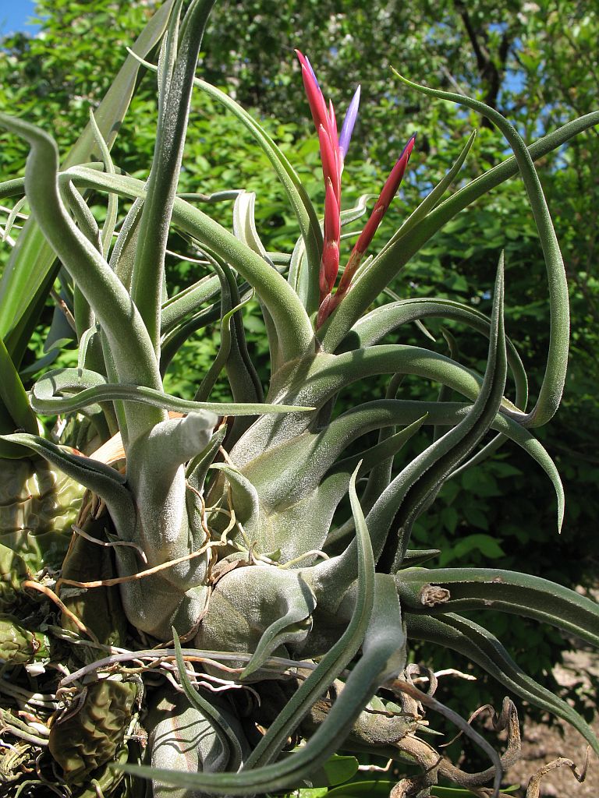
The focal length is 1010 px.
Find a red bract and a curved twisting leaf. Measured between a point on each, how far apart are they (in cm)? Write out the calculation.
Red bract: at (334, 192), depth ≈ 30.4 cm
Curved twisting leaf: at (550, 255), depth ≈ 27.9 cm
Gap across the image ≈ 6.3 cm
Depth gap = 30.4 − 27.9 = 2.5 cm
Distance = √(gap across the image² + depth gap²) = √(6.3² + 2.5²) = 6.8 cm
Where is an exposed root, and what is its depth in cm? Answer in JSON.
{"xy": [62, 606], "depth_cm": 28.2}
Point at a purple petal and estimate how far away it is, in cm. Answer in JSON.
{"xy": [349, 124], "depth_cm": 32.2}
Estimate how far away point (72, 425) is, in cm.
34.8
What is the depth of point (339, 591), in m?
0.276
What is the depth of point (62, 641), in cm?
28.9
